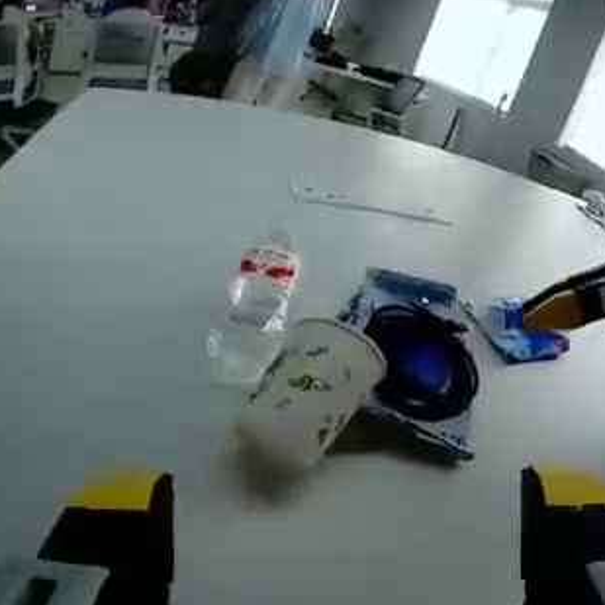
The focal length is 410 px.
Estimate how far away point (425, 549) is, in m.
0.220
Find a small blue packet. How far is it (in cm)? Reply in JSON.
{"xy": [498, 318], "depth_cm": 43.1}
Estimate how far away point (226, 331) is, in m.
0.281
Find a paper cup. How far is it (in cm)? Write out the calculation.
Pixel: (327, 367)
Opposite edges: (270, 366), (344, 423)
Size in the image = √((344 − 270)² + (423 − 366)²) = 93 px
Real size ≈ 5.4 cm
Depth = focal length × real size / size in the image = 410 × 5.4 / 93 = 23.8 cm
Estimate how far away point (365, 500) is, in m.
0.240
